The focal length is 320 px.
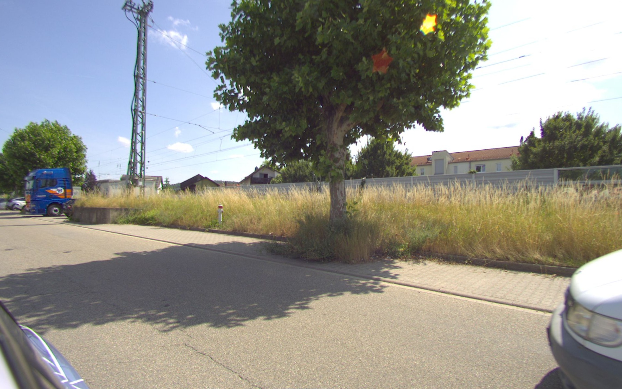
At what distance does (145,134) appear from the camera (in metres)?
21.5

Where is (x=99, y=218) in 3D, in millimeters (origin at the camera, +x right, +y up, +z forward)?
(-11363, -1367, 17758)

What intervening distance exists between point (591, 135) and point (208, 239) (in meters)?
27.6

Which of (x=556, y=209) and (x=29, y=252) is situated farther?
(x=29, y=252)

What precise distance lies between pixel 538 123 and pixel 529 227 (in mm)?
23809

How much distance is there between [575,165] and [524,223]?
20.4 meters

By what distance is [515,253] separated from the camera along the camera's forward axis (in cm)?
684

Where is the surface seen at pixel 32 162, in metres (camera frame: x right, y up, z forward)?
(-25.17, 2.77, 29.77)

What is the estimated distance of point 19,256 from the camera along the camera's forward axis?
890cm

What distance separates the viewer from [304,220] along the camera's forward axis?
10.9 meters

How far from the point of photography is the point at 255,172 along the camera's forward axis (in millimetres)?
79926

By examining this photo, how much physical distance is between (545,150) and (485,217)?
20.3m

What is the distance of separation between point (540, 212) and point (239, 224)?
984 cm

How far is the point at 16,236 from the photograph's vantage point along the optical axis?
14393mm

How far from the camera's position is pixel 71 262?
8.03 meters

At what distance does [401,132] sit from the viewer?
27.2ft

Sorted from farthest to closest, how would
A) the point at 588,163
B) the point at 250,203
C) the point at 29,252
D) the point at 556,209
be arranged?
1. the point at 588,163
2. the point at 250,203
3. the point at 29,252
4. the point at 556,209

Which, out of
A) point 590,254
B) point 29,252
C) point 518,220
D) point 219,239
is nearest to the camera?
point 590,254

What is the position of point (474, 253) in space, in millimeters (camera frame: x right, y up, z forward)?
(3790, -1327, 7275)

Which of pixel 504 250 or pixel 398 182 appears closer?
pixel 504 250

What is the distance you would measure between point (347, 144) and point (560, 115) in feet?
80.8

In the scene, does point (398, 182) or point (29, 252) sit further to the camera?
point (398, 182)

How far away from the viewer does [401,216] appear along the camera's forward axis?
964 cm
